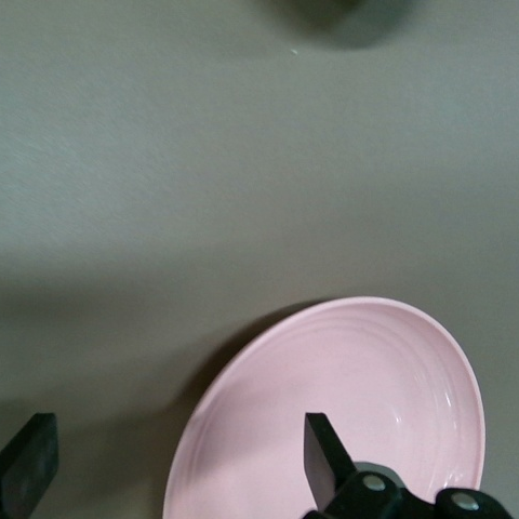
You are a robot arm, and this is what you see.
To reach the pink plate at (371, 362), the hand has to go right.
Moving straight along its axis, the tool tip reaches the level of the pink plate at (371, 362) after 7 centimeters.
